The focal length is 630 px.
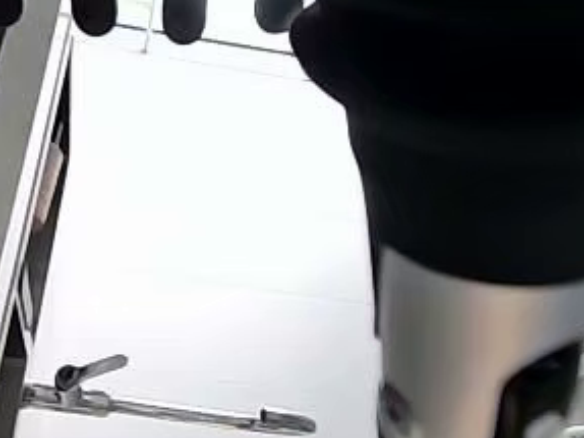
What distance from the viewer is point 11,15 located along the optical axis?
0.598 ft

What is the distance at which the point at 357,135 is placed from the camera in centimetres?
10.5

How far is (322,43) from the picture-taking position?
0.279 feet

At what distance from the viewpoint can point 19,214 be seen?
0.59 meters

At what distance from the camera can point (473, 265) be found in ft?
0.35

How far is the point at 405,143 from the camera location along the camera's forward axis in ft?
0.28
